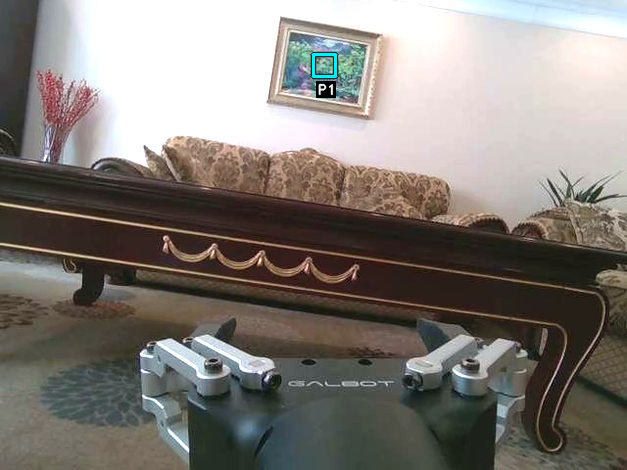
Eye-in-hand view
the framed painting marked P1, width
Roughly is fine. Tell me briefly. Something like 0.8 m.
